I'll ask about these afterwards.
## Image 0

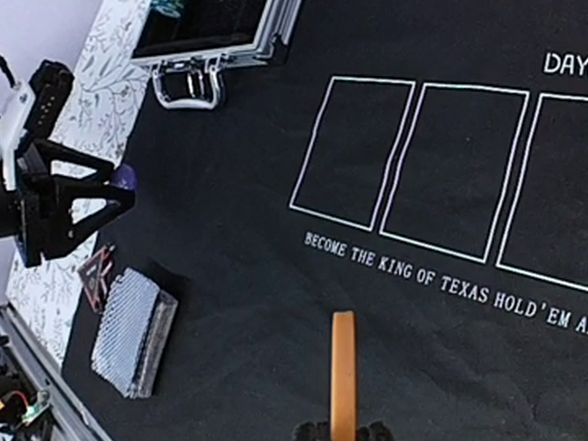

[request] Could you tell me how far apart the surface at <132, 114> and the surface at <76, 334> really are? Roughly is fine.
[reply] 24 cm
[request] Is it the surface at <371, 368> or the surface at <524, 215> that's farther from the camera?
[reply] the surface at <371, 368>
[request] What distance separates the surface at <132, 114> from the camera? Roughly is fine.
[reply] 57 cm
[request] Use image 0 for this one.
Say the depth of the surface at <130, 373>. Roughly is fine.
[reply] 42 cm
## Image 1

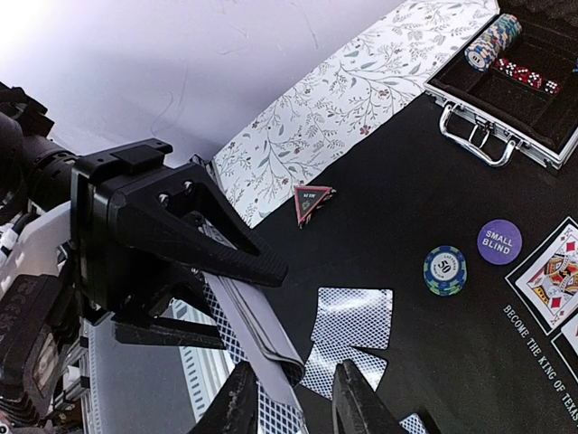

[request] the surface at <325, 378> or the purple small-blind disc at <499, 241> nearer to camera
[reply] the purple small-blind disc at <499, 241>
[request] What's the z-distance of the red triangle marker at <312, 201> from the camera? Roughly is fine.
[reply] 40 cm
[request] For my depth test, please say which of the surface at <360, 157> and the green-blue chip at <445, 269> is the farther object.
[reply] the surface at <360, 157>
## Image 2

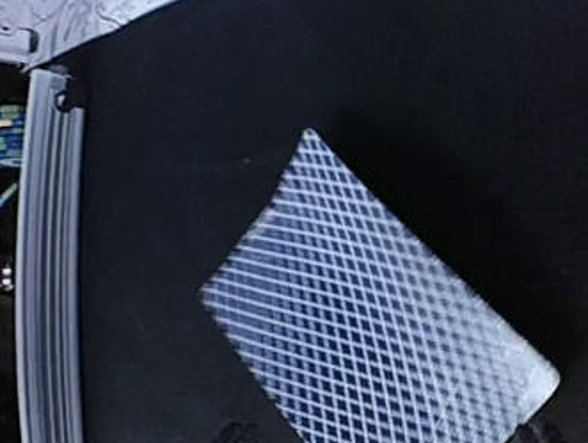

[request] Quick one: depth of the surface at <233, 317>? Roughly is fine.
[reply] 17 cm
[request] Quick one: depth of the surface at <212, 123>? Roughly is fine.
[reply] 21 cm
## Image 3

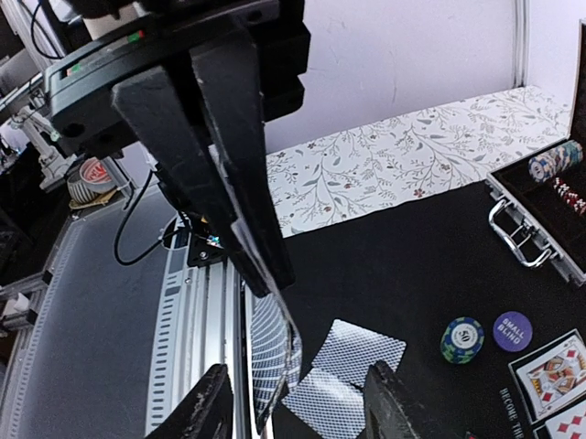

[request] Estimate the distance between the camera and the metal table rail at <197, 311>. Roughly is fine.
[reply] 41 cm
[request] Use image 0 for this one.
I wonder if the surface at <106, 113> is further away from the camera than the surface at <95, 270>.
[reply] yes
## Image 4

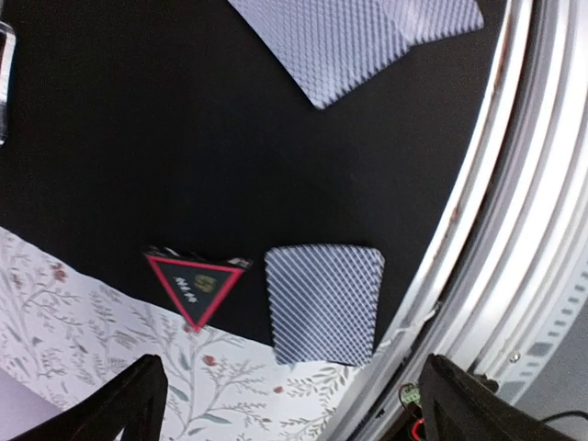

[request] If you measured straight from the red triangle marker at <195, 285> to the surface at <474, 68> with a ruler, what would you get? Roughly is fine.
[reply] 21 cm
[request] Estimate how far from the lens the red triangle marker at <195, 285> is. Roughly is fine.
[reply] 18 cm
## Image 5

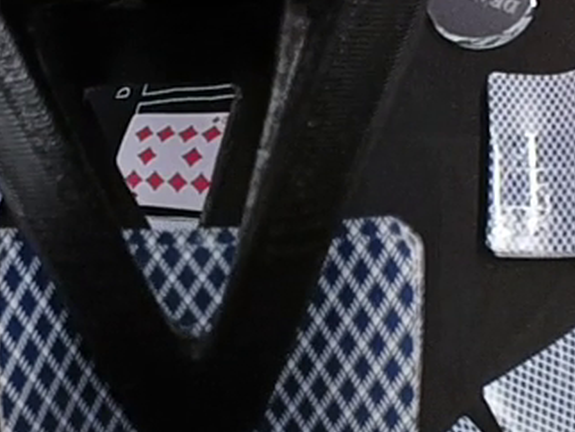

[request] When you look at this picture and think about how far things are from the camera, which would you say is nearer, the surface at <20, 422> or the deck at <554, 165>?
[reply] the surface at <20, 422>
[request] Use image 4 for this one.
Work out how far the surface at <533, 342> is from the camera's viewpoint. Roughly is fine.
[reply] 19 cm
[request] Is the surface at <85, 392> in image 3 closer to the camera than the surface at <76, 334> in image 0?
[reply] yes
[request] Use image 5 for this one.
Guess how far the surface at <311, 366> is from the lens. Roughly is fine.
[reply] 7 cm
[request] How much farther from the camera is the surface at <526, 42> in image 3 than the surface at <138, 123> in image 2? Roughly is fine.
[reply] 26 cm
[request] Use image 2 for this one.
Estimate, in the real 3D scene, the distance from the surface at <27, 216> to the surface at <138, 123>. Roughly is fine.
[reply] 7 cm
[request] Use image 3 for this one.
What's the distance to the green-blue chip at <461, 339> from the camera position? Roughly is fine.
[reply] 25 cm
